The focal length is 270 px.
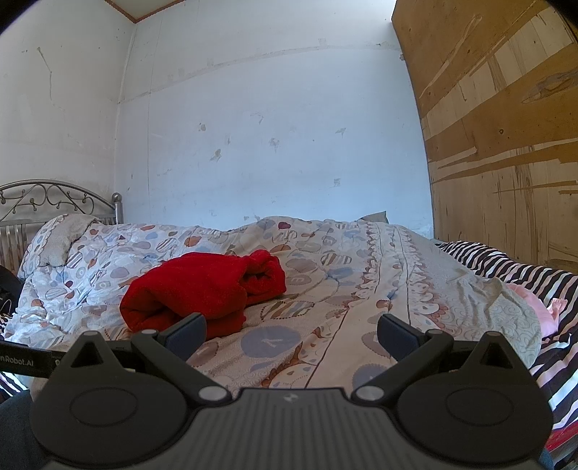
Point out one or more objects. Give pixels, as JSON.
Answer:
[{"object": "metal headboard", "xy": [54, 195]}, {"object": "striped sheet", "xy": [523, 275]}]

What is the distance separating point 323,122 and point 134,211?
158.1cm

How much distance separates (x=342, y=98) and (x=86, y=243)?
167.4 cm

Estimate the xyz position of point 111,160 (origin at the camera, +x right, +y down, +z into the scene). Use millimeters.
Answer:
(-1526, -775, 1803)

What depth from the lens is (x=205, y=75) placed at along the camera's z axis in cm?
165.5

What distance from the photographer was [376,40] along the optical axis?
143.2 cm

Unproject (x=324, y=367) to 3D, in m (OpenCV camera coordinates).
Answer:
(0.026, 0.091, 0.197)

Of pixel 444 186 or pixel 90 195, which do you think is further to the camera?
pixel 90 195

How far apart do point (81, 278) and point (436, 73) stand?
186.7cm

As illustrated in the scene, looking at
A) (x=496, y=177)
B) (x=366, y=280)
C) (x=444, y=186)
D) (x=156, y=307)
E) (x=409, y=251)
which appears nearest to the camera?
(x=156, y=307)

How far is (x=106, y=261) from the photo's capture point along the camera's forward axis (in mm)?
712

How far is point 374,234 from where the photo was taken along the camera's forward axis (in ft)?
2.605

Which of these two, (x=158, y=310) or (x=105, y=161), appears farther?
(x=105, y=161)

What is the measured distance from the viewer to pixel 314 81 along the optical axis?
155.8 centimetres

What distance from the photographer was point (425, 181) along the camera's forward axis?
5.032 ft

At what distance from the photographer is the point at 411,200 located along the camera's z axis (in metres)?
1.566

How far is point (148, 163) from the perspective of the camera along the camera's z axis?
1.801m

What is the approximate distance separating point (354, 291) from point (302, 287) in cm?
9.8
